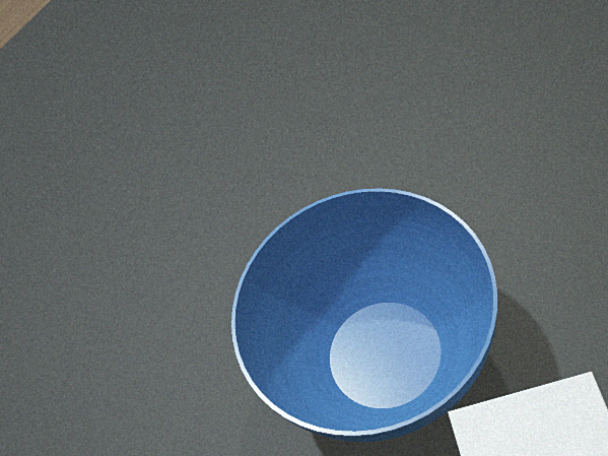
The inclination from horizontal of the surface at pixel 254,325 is 75 degrees.
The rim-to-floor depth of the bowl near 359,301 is 0.091 metres.
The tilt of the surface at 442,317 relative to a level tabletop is 48 degrees.
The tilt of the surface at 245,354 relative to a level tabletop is 84 degrees.
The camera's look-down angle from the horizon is 55 degrees.
